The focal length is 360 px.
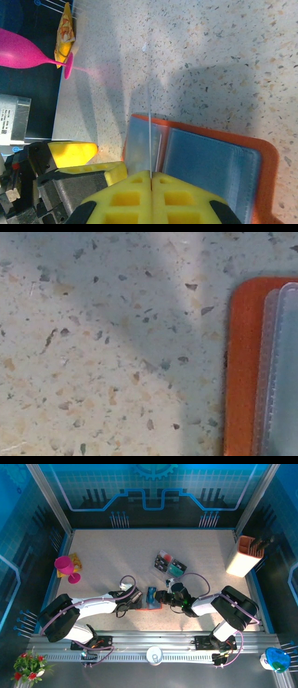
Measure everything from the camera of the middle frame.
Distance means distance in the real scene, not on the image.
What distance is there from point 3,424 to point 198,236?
73 millimetres

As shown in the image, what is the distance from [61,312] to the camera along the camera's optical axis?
3.73 inches

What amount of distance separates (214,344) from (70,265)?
0.145 ft

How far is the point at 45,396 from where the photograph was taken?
94 mm

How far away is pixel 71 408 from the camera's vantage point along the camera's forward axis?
0.310 ft

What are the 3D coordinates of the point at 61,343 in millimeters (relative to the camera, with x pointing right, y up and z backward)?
(-23, 0, -95)

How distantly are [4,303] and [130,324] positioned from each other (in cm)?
3.4

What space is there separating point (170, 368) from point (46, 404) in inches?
1.36

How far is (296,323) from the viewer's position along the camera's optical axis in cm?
10.5

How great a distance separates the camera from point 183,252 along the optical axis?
100mm

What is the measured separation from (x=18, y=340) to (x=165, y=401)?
0.043m

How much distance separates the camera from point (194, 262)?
10.1cm

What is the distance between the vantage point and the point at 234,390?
10.1 cm

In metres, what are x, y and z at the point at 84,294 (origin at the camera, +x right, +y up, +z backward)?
(-0.017, 0.013, -0.096)

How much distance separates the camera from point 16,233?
0.093 m

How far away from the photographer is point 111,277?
9.7 cm

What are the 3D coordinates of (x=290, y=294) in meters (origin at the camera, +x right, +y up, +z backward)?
(0.038, 0.013, -0.105)

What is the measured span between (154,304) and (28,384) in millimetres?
40
